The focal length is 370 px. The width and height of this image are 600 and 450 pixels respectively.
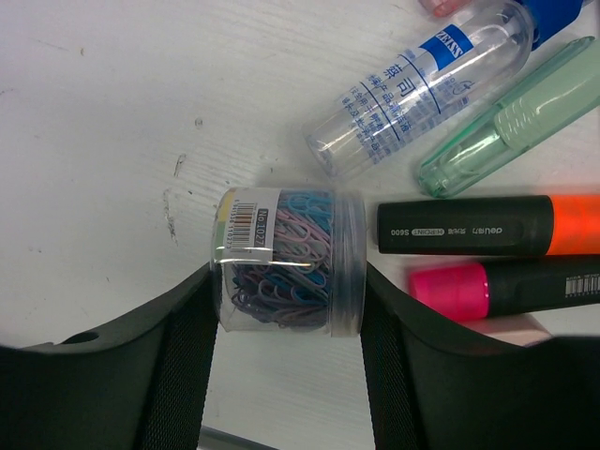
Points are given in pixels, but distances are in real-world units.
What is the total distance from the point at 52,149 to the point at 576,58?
0.237 metres

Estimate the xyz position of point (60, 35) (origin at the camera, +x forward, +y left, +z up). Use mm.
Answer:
(164, 112, 88)

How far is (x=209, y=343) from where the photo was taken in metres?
0.127

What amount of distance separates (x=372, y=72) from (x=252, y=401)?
0.184 metres

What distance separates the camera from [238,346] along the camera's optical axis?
0.199m

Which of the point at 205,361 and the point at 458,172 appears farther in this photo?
the point at 458,172

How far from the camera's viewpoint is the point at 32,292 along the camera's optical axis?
20.0 cm

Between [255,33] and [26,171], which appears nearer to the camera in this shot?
[255,33]

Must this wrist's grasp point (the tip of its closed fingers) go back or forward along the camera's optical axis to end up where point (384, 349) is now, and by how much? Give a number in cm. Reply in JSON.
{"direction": "back", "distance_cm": 5.6}

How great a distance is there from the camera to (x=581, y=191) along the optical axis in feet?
0.540

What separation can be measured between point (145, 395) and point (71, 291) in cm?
15.2

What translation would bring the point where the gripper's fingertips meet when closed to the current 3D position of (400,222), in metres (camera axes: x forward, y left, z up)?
(0.015, -0.051, 0.027)

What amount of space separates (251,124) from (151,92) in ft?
0.160

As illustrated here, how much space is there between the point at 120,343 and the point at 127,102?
0.442ft

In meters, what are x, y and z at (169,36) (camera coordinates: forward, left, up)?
(0.161, 0.061, 0.085)

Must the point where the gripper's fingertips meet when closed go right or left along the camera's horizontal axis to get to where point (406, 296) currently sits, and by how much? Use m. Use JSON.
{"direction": "right", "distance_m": 0.037}

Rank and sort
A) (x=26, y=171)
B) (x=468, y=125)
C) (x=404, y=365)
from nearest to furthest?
(x=404, y=365)
(x=468, y=125)
(x=26, y=171)

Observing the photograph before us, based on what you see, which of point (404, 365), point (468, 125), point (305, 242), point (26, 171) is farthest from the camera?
point (26, 171)

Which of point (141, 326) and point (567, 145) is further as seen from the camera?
point (567, 145)

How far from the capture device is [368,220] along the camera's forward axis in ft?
0.573

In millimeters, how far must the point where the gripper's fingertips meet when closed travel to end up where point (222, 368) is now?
86

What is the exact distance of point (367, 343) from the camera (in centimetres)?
11.8

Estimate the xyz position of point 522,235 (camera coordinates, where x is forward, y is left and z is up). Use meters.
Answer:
(0.158, -0.094, -0.003)

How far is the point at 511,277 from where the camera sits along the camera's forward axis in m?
0.163

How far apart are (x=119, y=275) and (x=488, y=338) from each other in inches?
7.15

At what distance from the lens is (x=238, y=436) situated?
0.215m

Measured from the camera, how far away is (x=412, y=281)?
17.3cm
